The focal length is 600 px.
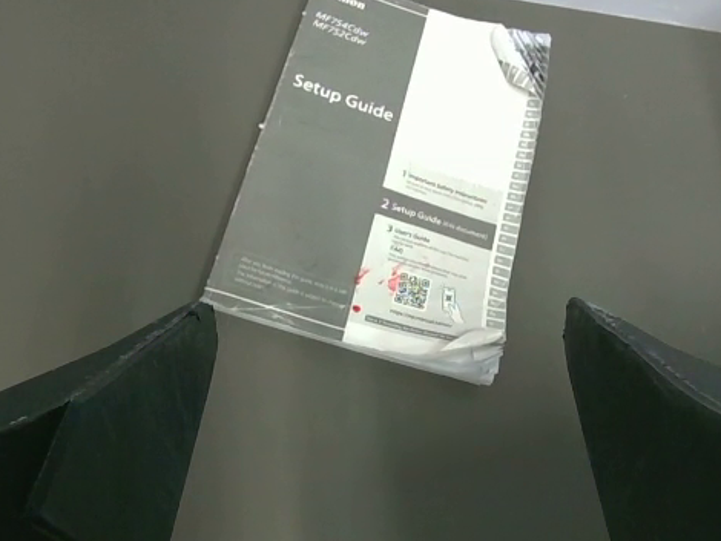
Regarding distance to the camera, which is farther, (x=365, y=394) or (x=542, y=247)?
(x=542, y=247)

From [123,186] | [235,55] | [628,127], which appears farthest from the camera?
[628,127]

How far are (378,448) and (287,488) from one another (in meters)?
0.06

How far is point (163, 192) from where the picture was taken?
1.187ft

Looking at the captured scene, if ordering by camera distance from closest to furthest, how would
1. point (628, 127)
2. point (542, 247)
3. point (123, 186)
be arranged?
point (123, 186) < point (542, 247) < point (628, 127)

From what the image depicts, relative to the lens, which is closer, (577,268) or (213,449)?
(213,449)

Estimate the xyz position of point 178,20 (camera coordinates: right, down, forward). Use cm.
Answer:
(-12.1, -16.6, 39.2)

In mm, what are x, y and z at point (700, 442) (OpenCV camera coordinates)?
(47, 24, 82)

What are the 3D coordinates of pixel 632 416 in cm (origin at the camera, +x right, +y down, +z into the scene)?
(4.8, 2.6, 10.6)

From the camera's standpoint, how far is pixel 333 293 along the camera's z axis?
36.5 centimetres

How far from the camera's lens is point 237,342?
35.2 centimetres

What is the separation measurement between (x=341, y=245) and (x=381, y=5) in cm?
18.8

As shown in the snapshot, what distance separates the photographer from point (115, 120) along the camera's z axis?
365 mm

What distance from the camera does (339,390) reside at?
36.1cm

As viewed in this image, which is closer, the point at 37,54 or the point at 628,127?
the point at 37,54

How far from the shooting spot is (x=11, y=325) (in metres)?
0.32

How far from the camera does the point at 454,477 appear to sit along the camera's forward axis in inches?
14.40

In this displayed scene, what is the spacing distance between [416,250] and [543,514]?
182mm

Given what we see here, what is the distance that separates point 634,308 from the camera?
430 millimetres

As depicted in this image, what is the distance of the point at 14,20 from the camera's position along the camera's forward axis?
1.194ft

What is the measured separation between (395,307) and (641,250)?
0.688ft

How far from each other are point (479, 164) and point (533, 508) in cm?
22.4

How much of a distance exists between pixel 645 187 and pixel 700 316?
10.7 centimetres
